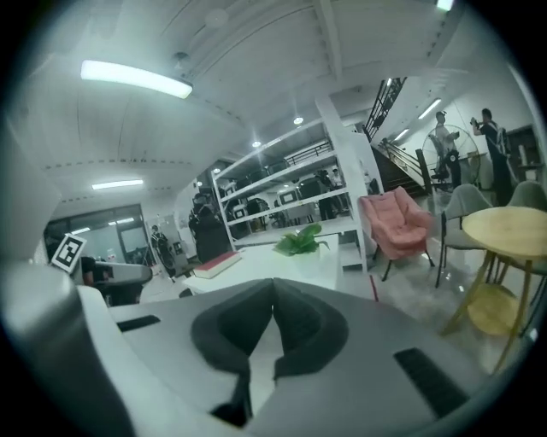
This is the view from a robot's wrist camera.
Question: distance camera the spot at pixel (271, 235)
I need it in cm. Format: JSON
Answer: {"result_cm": 200.3}

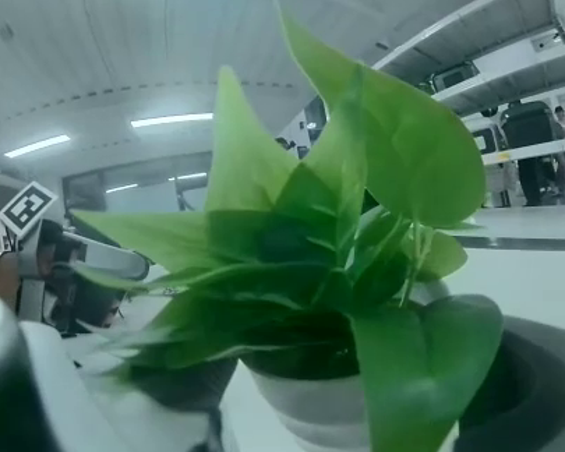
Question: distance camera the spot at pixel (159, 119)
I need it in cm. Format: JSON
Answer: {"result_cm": 265.0}

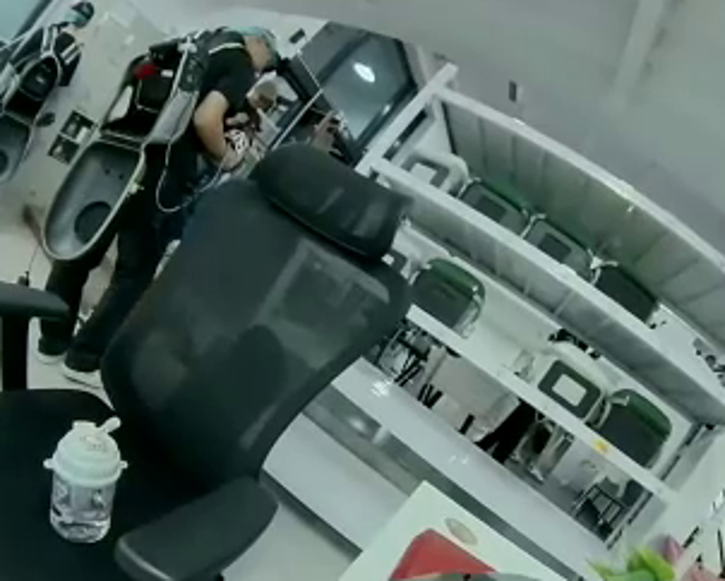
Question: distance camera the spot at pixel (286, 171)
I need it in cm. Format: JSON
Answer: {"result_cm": 76.7}

